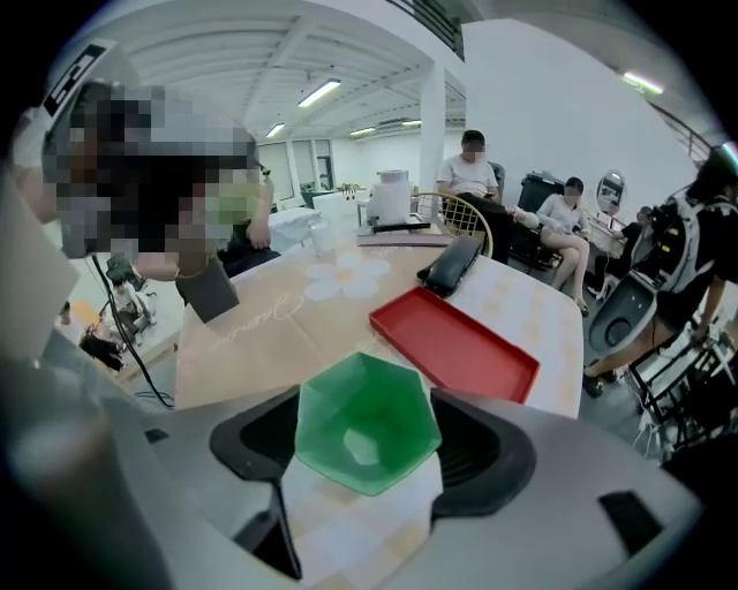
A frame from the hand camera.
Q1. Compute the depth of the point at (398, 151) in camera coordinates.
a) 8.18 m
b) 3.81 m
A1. b

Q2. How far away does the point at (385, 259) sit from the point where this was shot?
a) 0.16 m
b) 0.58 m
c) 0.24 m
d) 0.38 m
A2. d

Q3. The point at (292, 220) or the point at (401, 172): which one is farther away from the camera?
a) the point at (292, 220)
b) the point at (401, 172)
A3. a

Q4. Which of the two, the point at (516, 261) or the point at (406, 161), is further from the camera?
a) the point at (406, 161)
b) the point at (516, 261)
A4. a

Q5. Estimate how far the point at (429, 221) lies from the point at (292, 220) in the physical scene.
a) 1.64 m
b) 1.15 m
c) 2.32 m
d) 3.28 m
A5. a

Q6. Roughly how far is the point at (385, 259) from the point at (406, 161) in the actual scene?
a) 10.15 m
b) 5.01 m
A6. b

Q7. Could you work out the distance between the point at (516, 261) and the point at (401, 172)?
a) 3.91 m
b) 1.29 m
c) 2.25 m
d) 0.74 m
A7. c

